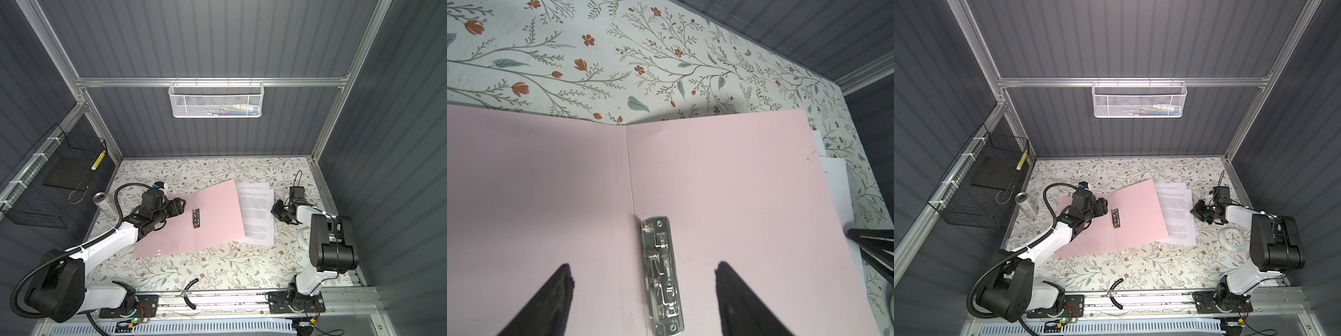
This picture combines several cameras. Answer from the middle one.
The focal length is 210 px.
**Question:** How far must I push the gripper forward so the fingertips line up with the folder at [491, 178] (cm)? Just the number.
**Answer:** 9.0

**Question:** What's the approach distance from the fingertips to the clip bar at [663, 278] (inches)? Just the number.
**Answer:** 2.7

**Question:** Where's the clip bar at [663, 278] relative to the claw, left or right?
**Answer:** right

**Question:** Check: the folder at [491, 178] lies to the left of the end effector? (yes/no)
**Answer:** Yes.

